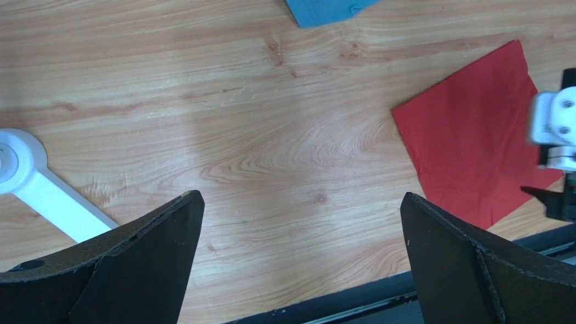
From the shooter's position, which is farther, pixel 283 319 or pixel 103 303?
pixel 283 319

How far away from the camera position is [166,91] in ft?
1.194

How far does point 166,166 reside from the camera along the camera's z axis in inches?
14.64

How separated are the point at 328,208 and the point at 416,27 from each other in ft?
0.773

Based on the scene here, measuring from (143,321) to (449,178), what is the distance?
415 millimetres

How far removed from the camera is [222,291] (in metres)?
0.396

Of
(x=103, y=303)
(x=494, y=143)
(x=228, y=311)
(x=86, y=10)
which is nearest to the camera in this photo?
(x=103, y=303)

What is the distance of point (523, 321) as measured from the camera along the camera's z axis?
6.5 cm

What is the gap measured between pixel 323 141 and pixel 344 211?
0.086 m

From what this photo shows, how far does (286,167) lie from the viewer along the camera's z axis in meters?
0.395

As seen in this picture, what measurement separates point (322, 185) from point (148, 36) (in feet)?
0.787

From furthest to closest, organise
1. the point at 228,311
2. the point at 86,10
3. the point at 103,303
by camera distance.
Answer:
the point at 228,311
the point at 86,10
the point at 103,303

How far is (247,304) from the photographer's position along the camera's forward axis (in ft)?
1.320

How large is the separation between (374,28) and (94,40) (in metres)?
0.291

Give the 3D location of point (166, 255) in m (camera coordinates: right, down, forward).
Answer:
(-0.037, 0.029, 0.112)

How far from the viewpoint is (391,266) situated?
1.418 ft

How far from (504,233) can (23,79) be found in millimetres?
577

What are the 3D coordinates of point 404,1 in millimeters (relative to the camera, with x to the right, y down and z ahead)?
(135, -187, 402)

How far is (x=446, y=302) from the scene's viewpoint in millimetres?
100

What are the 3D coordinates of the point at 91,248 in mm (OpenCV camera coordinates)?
(-48, 21, 88)

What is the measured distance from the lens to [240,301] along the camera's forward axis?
40.0 centimetres

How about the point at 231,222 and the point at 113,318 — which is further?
the point at 231,222

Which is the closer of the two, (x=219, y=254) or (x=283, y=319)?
(x=219, y=254)
